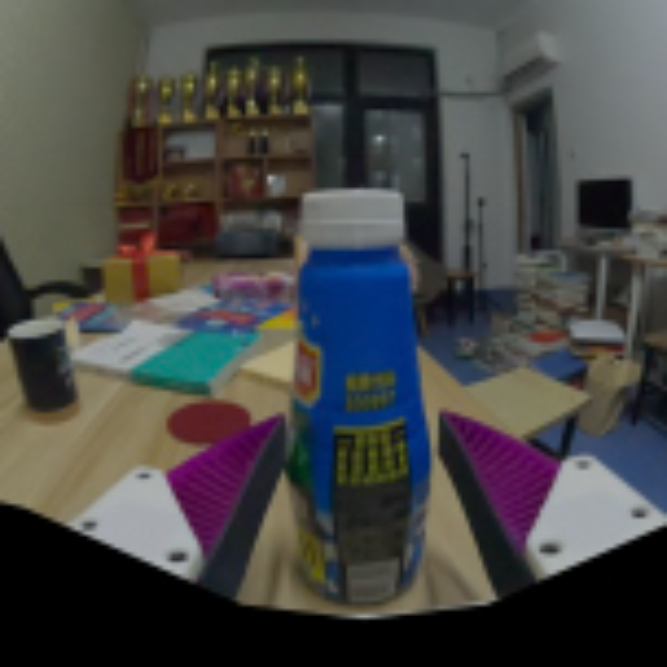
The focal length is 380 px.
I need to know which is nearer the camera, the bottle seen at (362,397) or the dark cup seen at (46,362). the bottle
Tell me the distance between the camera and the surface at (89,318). 68 cm
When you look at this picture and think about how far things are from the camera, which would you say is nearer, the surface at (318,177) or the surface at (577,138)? the surface at (577,138)
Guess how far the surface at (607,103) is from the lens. 174 cm
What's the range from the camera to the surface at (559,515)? 7 cm
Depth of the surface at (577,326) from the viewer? 171 cm
